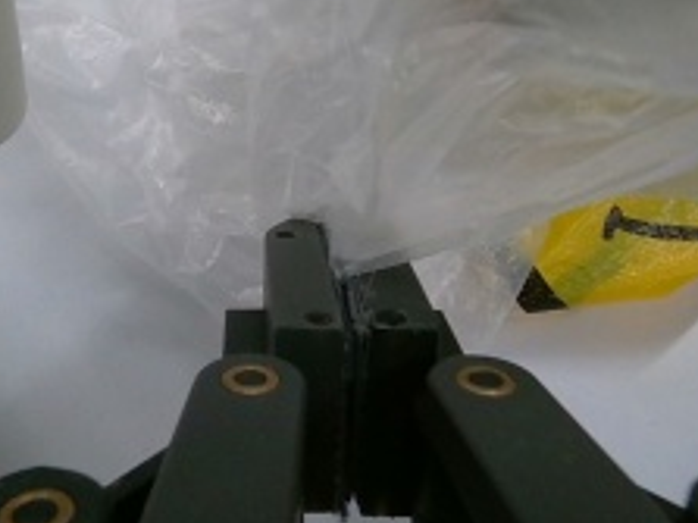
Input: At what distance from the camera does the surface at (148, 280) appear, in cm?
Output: Its depth is about 12.2 cm.
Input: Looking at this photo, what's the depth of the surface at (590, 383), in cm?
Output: It's 14.0 cm away.
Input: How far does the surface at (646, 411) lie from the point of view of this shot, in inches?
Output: Approximately 5.5 in.
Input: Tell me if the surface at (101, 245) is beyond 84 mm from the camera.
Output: yes
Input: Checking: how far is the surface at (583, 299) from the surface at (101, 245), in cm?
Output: My estimate is 9.9 cm.
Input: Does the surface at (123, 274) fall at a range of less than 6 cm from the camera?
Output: no
